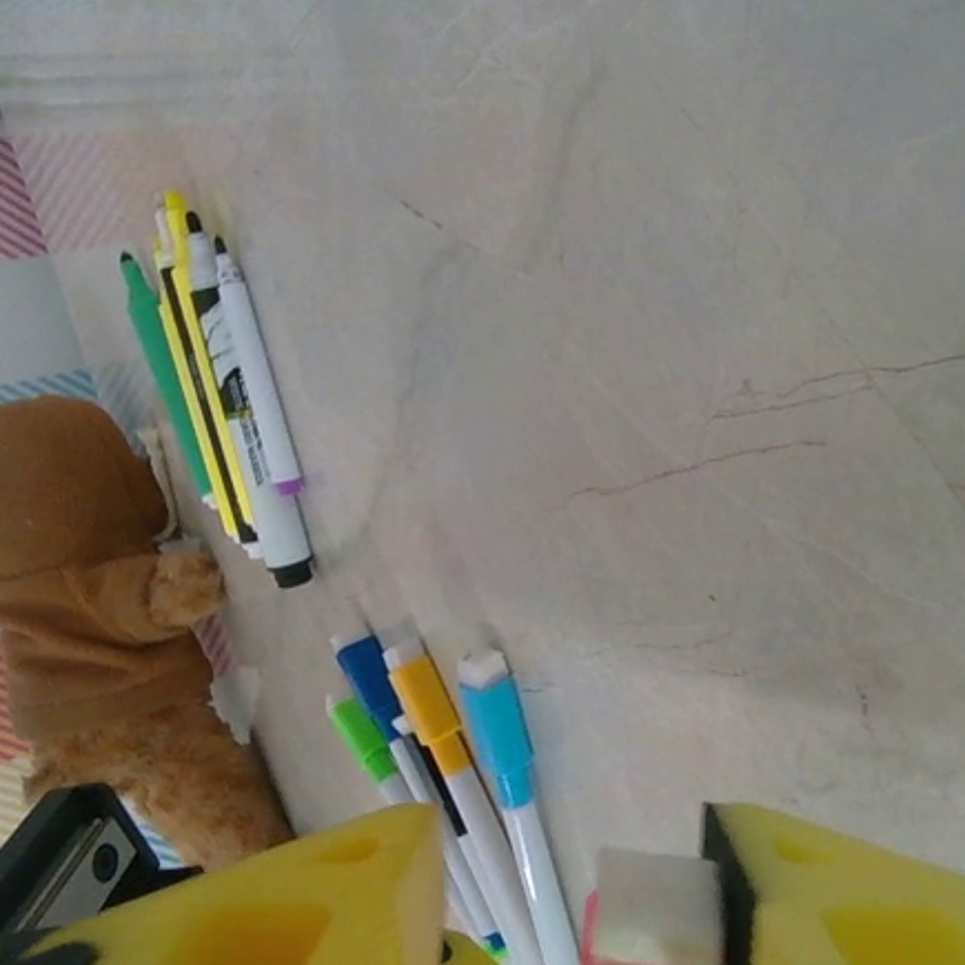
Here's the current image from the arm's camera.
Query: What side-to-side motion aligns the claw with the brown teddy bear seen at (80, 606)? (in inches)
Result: That's 10.0in to the left.
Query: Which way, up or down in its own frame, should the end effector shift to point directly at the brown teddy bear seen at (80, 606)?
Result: It's down in the gripper's frame.
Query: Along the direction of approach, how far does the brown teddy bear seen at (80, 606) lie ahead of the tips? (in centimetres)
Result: 31.9cm from the fingertips.
